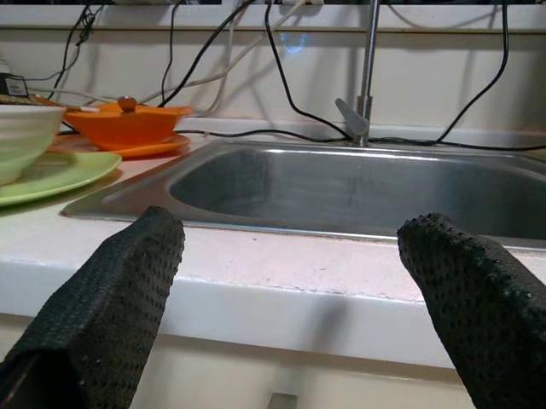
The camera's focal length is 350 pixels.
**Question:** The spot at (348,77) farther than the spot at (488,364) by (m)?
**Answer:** 0.594

